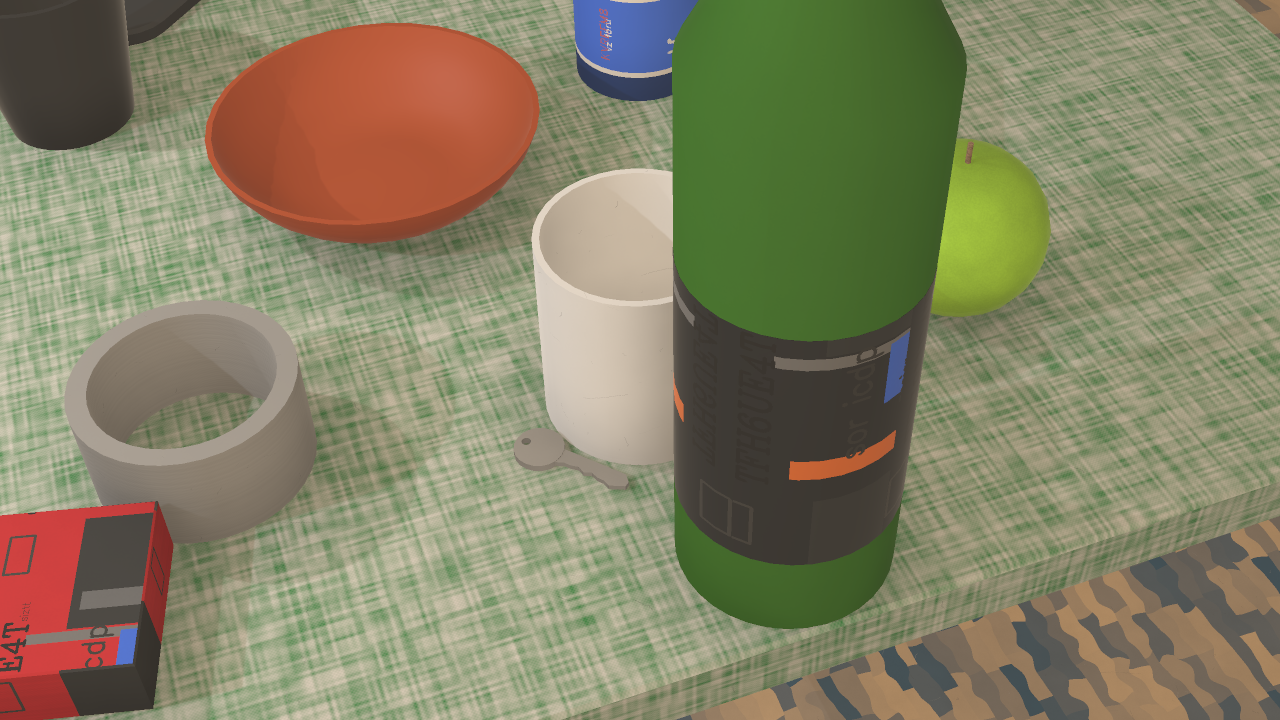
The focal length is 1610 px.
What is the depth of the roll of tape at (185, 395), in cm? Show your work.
Actual size ≈ 10.3 cm
Edge pixels: (156, 308), (232, 535)
Apparent size = √((232 − 156)² + (535 − 308)²) = 239 px
Distance = focal length × actual size ÷ apparent size = 1610 × 10.3 ÷ 239 = 69.4 cm
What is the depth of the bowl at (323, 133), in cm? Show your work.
Actual size ≈ 15.9 cm
Edge pixels: (205, 133), (534, 133)
Apparent size = 534 − 205 = 329 px
Distance = focal length × actual size ÷ apparent size = 1610 × 15.9 ÷ 329 = 77.8 cm
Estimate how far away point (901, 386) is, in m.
0.543
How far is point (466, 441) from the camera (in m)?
0.689
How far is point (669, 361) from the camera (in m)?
0.637
